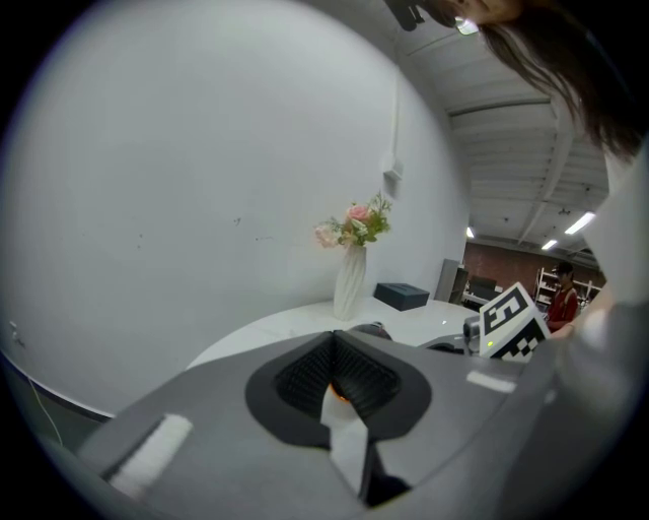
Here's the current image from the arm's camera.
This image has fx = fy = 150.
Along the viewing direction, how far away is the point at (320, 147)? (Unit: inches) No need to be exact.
16 inches
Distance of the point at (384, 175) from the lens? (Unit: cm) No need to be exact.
57 centimetres
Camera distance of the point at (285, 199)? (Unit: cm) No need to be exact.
39 centimetres
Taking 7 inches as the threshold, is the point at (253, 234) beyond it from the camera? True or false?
true
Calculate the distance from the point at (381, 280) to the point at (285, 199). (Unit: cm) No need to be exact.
53 centimetres
